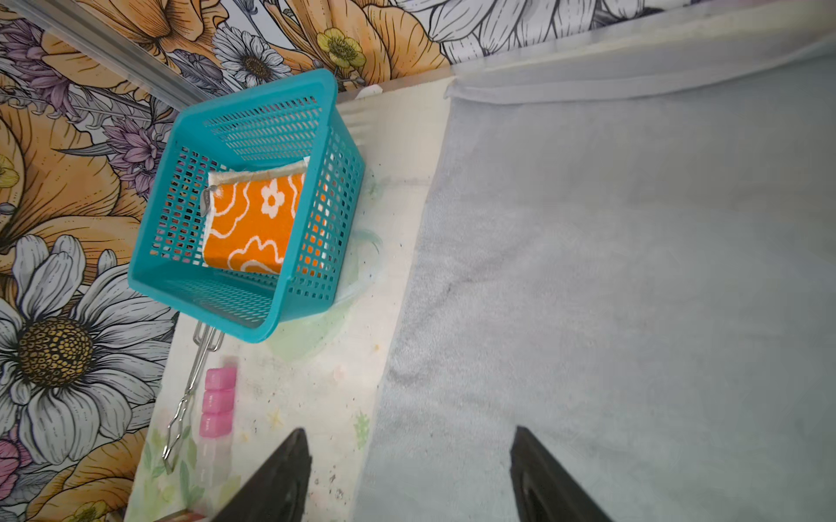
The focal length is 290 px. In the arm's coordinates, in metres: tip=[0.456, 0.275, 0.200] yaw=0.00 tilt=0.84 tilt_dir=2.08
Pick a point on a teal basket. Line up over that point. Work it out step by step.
Teal basket: pixel (274, 124)
Where the gripper would land: (510, 386)
Gap right in the picture ≈ -0.262 m
Gap up in the picture ≈ 0.302 m
Picture right, in the arm's axes = (cos(yaw), sin(yaw)) = (cos(0.00), sin(0.00)) = (1.000, 0.000)
Picture up, in the arm's axes = (-sin(yaw), cos(yaw)) = (0.000, 1.000)
Move = gap right × picture right + gap up × picture up = -0.262 × (1.000, 0.000) + 0.302 × (0.000, 1.000) = (-0.262, 0.302) m
New position = tip + move = (0.456, 0.275) + (-0.262, 0.302) = (0.194, 0.577) m
Distance to move = √((-0.262)² + 0.302²) = 0.400 m
Lined up to begin with (within 0.02 m)? 0.400 ≥ 0.02, so no
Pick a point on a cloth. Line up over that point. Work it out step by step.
Cloth: pixel (254, 207)
Where the gripper would land: (510, 386)
Gap right in the picture ≈ -0.332 m
Gap up in the picture ≈ 0.219 m
Picture right, in the arm's axes = (cos(yaw), sin(yaw)) = (cos(0.00), sin(0.00)) = (1.000, 0.000)
Picture up, in the arm's axes = (-sin(yaw), cos(yaw)) = (0.000, 1.000)
Move = gap right × picture right + gap up × picture up = -0.332 × (1.000, 0.000) + 0.219 × (0.000, 1.000) = (-0.332, 0.219) m
New position = tip + move = (0.456, 0.275) + (-0.332, 0.219) = (0.124, 0.494) m
Distance to move = √((-0.332)² + 0.219²) = 0.398 m
Lined up to begin with (within 0.02 m)? 0.398 ≥ 0.02, so no
